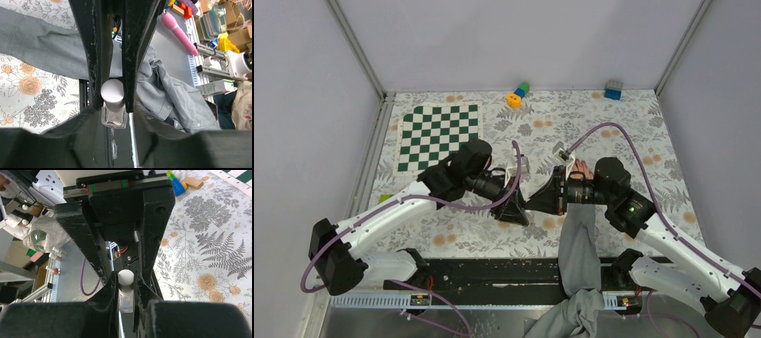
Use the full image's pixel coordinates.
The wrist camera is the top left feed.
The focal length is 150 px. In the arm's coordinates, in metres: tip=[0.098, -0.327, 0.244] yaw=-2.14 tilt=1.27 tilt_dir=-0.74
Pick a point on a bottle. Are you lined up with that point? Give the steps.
Bottle: at (114, 117)
Spot straight below the gripper: (66, 125)
Gap right in the image ≈ -0.013 m (measured in the arm's xy plane; from this camera angle, the point appears right of the landing spot)
Gap up in the image ≈ -0.017 m (measured in the arm's xy plane; from this camera angle, the point appears above the landing spot)
Image right, in the arm's axes = (cos(yaw), sin(yaw)) = (cos(-2.14), sin(-2.14)) = (-0.539, -0.842)
Image up, in the arm's axes = (-sin(yaw), cos(yaw)) = (0.842, -0.539)
Move = gap right × image right + gap up × image up = -0.013 × (-0.539, -0.842) + (-0.017) × (0.842, -0.539) = (-0.007, 0.020) m
Goal = tip + move = (0.098, -0.327) + (-0.007, 0.020) = (0.091, -0.307) m
Distance to move = √((-0.007)² + 0.020²) = 0.021 m
Lined up (within 0.02 m)? 0.021 ≥ 0.02, so no
